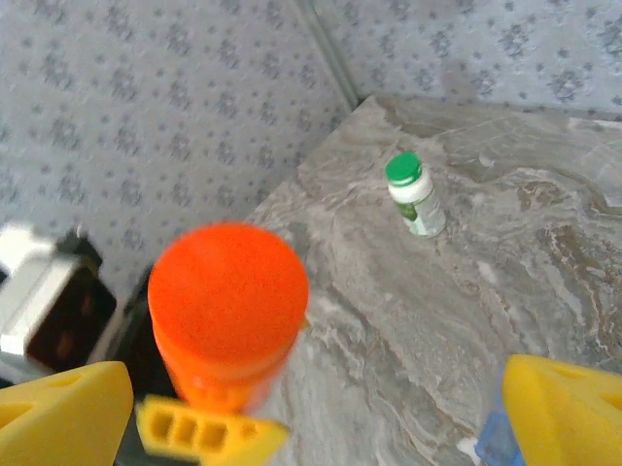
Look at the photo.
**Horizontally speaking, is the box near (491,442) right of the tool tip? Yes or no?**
Yes

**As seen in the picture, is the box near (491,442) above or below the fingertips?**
Below

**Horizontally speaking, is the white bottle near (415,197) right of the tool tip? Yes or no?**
Yes

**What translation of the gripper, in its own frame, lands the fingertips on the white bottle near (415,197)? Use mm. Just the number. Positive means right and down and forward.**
[118, 76, 339]

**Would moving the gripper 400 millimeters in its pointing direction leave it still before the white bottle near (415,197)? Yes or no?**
No

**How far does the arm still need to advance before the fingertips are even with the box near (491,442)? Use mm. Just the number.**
130

